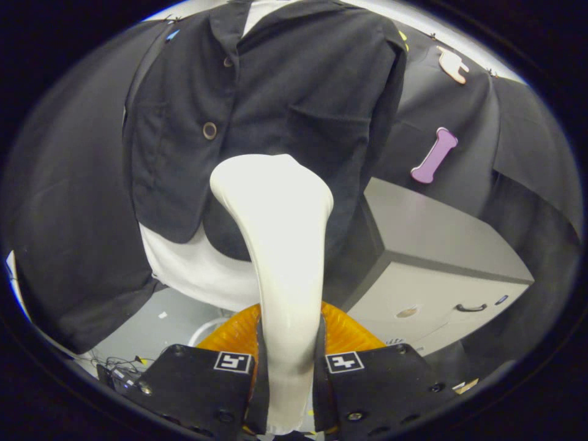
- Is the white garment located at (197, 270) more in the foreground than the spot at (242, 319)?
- Nope
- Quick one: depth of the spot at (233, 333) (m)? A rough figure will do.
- About 0.09 meters
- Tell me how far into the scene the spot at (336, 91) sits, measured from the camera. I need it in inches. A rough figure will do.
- About 7 inches
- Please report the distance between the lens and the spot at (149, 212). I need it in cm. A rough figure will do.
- About 26 centimeters
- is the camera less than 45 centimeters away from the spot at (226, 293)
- Yep
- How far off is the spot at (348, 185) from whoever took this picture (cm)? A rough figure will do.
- About 23 centimeters
